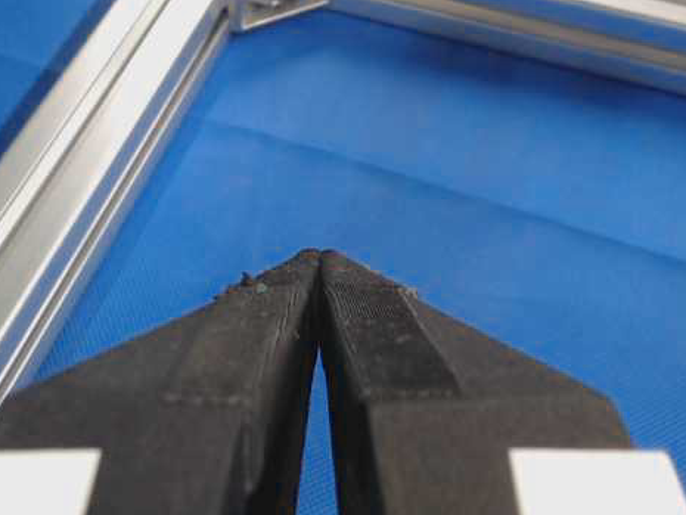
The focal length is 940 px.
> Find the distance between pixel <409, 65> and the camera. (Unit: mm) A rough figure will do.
Roughly 325 mm.
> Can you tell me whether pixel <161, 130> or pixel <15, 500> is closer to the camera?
Pixel <15, 500>.
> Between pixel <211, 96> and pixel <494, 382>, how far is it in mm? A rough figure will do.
Roughly 242 mm.
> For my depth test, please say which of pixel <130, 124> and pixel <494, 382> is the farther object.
Pixel <130, 124>.
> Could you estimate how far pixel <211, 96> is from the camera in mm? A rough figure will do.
Roughly 308 mm.
